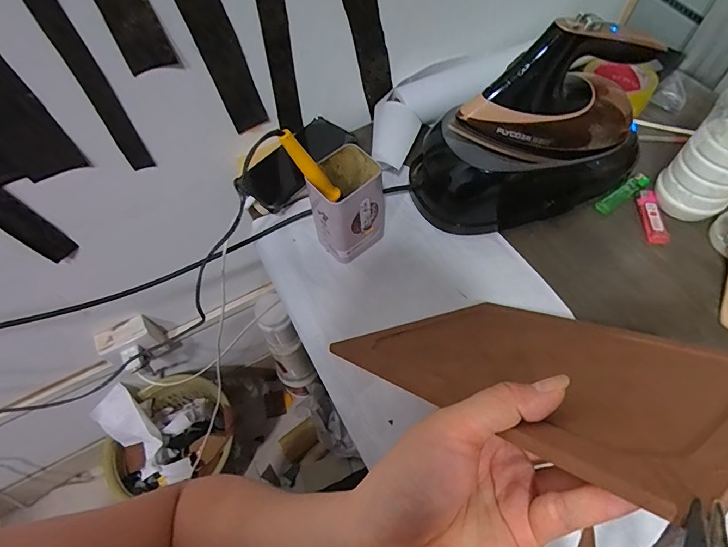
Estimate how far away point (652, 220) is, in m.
0.52
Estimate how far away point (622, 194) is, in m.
0.54
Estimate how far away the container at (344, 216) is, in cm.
48.8
